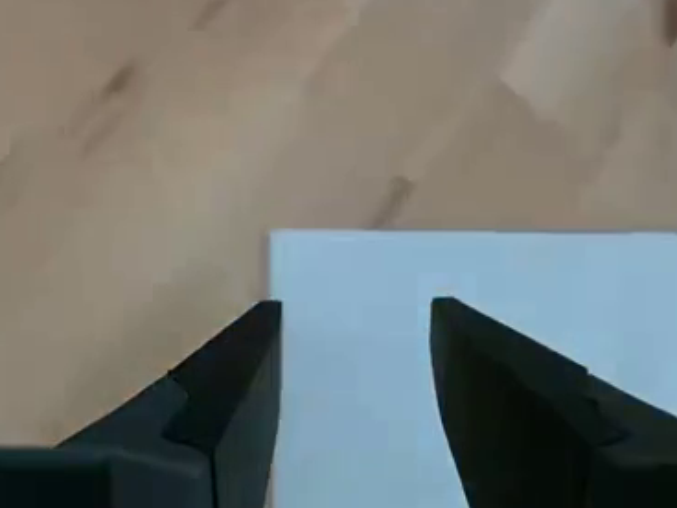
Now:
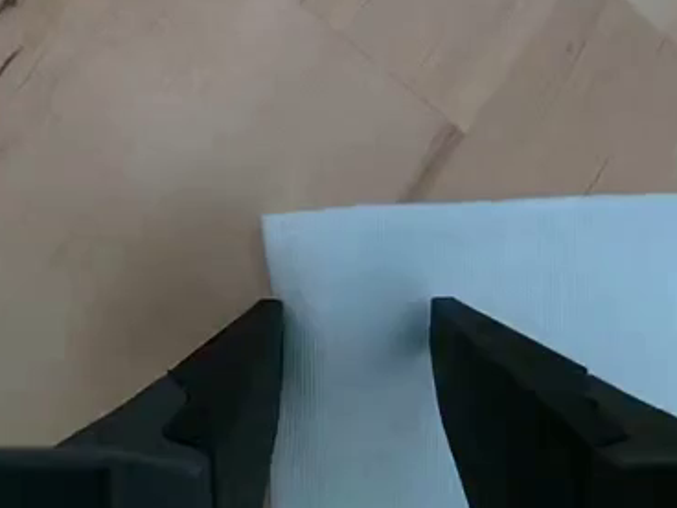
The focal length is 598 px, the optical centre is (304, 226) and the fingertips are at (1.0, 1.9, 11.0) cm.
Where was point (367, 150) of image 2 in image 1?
[344, 194]
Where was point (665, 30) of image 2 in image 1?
[556, 124]
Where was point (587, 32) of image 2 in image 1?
[502, 122]
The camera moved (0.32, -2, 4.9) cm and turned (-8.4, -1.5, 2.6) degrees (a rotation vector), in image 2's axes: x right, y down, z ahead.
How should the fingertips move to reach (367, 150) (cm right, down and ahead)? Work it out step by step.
Same point in image 1: (344, 194)
Lens distortion: small
With the camera's turn undone = (344, 194) rotated by (8.4, 1.5, -2.6) degrees = (357, 102)
Shift in y = 102 - 150 = -48 px
Pixels from centre = 102 - 226 = -124 px
Depth = (focal length · move down - pixels from centre · move ahead) / shift = (598 · (-2) - (-124) · 4.9) / (-48) = (-1196 - (-607.6)) / (-48) = -588.4 / (-48) = 12.3 cm
Right of the camera = (x - centre x) · depth / focal length = (367 - 304) · 12.3 / 598 = 1.3 cm
Down from the camera = (y - centre y) · depth / focal length = (150 - 226) · 12.3 / 598 = -1.6 cm
Offset = (right, down, depth) - fingertips = (1.3, -1.6, 12.3) - (1.0, 1.9, 11.0) = (0.3, -3.5, 1.3) cm
Is that point where the fingertips would close? no
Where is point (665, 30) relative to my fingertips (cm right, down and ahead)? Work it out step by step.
Same point in image 1: (556, 124)
Lens distortion: small
With the camera's turn undone = (556, 124) rotated by (8.4, 1.5, -2.6) degrees = (578, 17)
Shift in x = 578 - 665 = -87 px
Pixels from centre = 578 - 304 = 274 px
Depth = (focal length · move right - pixels from centre · move ahead) / shift = (598 · 0.32 - 274 · 4.9) / (-87) = (191.36 - 1342.6) / (-87) = -1151.24 / (-87) = 13.2 cm
Right of the camera ≈ 8.1 cm
Down from the camera ≈ -4.4 cm
Offset = (right, down, depth) - fingertips = (8.1, -4.4, 13.2) - (1.0, 1.9, 11.0) = (7.1, -6.3, 2.2) cm
Is that point where the fingertips would close? no
